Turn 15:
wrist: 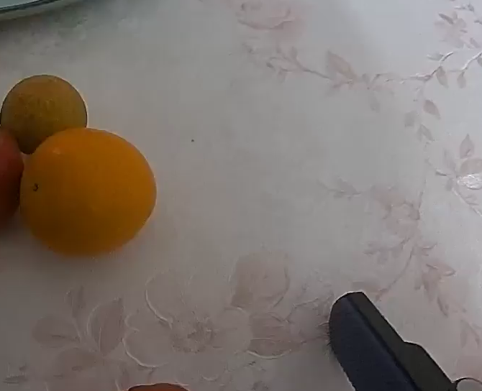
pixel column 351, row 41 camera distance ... 7.4 in
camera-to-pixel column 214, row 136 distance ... 5.8 in
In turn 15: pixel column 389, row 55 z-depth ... 7.4 in
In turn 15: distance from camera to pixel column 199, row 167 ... 5.5 in
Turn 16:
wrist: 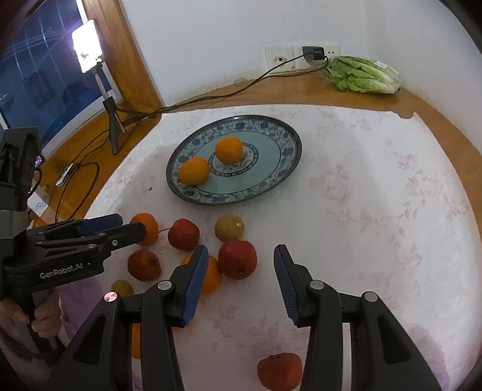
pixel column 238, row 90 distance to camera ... 17.4 in
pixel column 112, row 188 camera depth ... 11.0 in
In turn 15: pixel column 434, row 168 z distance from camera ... 6.2 in
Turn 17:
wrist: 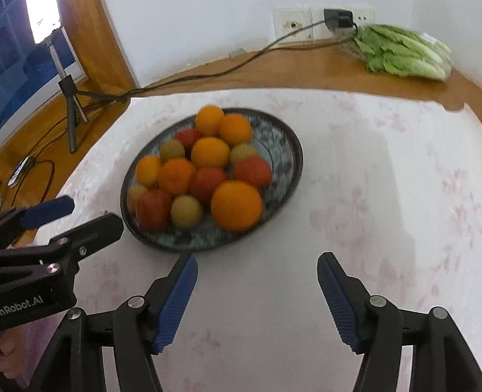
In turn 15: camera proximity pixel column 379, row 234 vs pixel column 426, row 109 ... pixel column 379, row 234
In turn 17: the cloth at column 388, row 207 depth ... 6.2 in
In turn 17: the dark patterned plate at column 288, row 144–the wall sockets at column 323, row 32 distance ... 16.6 in
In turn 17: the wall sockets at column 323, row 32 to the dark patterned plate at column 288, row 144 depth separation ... 8.3 in
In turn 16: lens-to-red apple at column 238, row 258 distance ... 5.3 in
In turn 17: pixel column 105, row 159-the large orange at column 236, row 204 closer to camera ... the large orange at column 236, row 204
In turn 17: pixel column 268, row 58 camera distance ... 15.7 in
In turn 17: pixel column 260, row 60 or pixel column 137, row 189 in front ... pixel column 137, row 189
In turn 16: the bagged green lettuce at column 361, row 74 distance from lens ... 12.3 in
